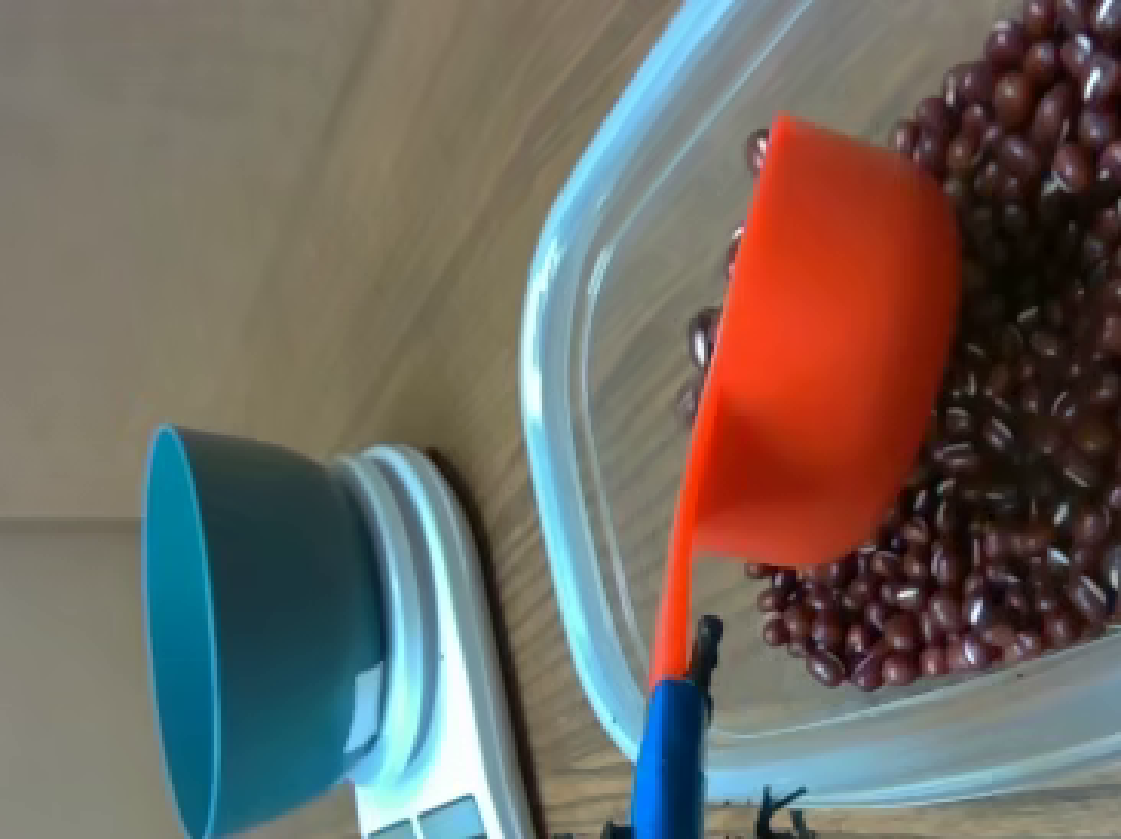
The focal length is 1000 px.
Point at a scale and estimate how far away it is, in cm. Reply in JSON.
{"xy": [436, 779], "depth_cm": 39.1}
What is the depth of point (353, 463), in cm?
40.8
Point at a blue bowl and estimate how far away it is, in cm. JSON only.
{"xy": [258, 583], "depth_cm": 33.9}
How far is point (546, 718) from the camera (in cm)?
36.3
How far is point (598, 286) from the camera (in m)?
0.190
